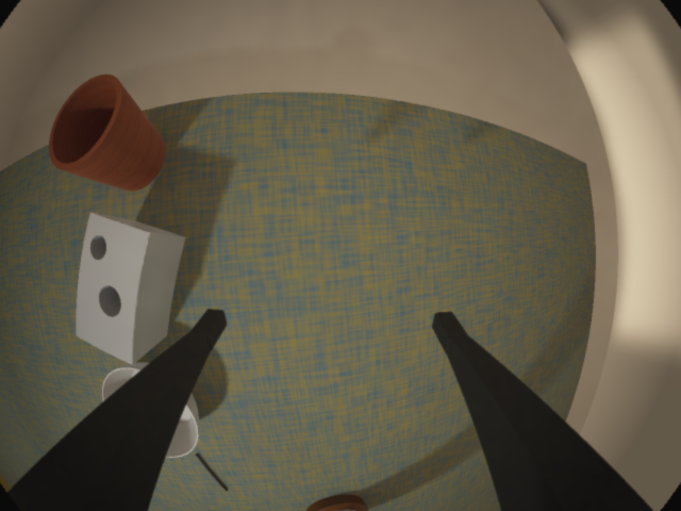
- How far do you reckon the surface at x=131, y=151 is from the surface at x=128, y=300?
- approx. 10.7 cm
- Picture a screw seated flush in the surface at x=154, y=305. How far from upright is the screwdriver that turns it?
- approx. 90°
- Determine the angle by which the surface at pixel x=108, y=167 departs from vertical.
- approx. 2°
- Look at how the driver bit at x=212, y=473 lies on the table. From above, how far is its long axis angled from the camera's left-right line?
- approx. 73°
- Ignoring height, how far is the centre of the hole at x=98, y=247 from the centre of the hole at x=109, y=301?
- approx. 3.8 cm
